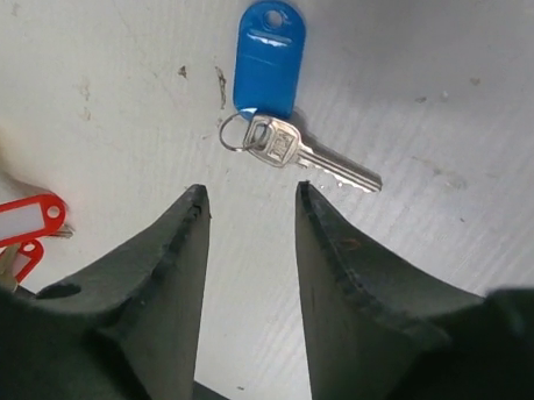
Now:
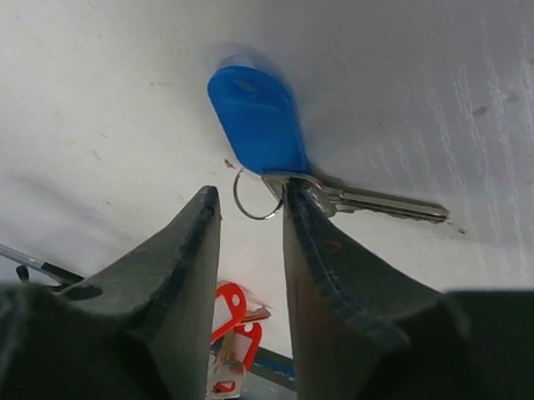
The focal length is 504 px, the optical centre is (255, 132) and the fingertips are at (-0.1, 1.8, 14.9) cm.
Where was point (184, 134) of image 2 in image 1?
[164, 29]
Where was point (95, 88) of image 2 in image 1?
out of view
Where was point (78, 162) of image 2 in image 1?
out of view
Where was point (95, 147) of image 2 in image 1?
[24, 1]
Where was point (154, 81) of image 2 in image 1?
out of view
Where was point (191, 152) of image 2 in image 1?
[151, 49]
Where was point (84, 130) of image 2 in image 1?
out of view
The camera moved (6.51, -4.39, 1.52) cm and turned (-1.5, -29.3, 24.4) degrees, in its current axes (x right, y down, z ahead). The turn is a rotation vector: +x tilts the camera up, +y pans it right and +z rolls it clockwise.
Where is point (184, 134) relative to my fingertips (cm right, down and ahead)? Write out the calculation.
In image 1: (164, 29)
Lens distortion: small
Corrected for the turn = (164, 29) rotated by (1.5, 29.3, -24.4) degrees = (381, 5)
Parallax in x = 381 − 184 = 197 px
Pixels from centre = 381 − 255 = 126 px
Depth = (focal length × move right − pixels from centre × move ahead) / parallax = (504 × 6.51 − 126 × 1.52) / 197 = (3281.04 − 191.52) / 197 = 3089.52 / 197 = 15.7 cm
Right of the camera = (x − centre x) × depth / focal length = (184 − 255) × 15.7 / 504 = -2.2 cm
Down from the camera = (y − centre y) × depth / focal length = (134 − 132) × 15.7 / 504 = 0.1 cm
From the fingertips = (right, down, depth) − fingertips = (-2.2, 0.1, 15.7) − (-0.1, 1.8, 14.9) = (-2.1, -1.7, 0.8) cm
Between the fingers? no
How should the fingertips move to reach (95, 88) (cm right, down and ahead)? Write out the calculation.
In image 1: out of view, so can't triangulate
Depth ≈ 16.2 cm
Right of the camera = (x − centre x) × depth / focal length = (95 − 255) × 16.2 / 504 = -5.1 cm
Down from the camera = (y − centre y) × depth / focal length = (88 − 132) × 16.2 / 504 = -1.4 cm
From the fingertips = (right, down, depth) − fingertips = (-5.1, -1.4, 16.2) − (-0.1, 1.8, 14.9) = (-5.0, -3.2, 1.3) cm
Between the fingers? no
